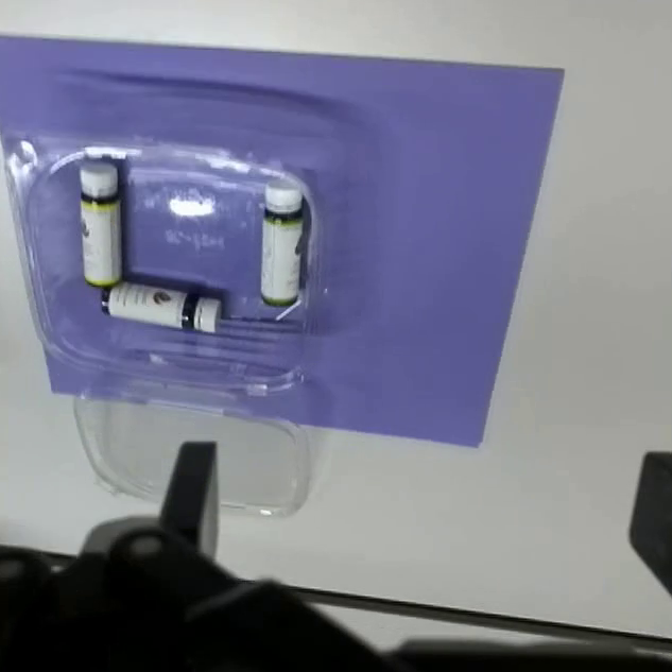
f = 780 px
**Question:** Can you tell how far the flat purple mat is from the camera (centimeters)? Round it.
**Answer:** 48

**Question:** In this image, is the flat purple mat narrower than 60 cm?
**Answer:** Yes.

